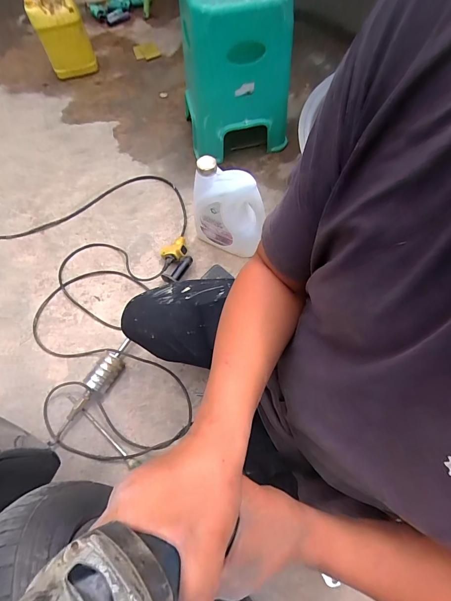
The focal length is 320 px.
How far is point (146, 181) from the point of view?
127.0cm

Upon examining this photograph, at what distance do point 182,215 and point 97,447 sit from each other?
2.603 feet

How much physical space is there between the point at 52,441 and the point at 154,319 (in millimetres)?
479

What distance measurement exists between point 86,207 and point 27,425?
0.786 m

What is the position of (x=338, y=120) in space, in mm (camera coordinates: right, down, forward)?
(82, -132, 236)

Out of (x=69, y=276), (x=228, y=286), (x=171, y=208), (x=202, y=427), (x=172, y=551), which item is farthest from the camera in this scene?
(x=171, y=208)

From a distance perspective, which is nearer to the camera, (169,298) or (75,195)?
(169,298)

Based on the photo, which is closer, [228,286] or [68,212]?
[228,286]

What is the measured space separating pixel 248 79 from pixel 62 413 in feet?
4.061

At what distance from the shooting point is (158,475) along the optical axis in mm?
240

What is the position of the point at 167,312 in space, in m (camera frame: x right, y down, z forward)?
(-0.120, 0.025, 0.667)

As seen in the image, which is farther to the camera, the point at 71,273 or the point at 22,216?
the point at 22,216

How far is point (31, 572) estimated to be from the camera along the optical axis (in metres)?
0.323

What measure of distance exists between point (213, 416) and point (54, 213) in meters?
1.175

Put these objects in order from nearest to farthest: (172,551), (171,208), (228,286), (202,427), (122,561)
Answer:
(122,561)
(172,551)
(202,427)
(228,286)
(171,208)

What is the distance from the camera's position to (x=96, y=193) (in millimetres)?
1269

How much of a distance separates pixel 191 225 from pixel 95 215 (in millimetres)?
368

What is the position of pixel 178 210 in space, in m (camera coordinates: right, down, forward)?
(-0.174, -0.330, 1.184)

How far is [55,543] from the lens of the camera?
372 millimetres

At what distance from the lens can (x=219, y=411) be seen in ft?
0.929

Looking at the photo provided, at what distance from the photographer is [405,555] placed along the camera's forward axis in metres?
0.293

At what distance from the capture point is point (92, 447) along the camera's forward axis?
84.8 centimetres

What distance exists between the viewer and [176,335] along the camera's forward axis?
0.663 meters
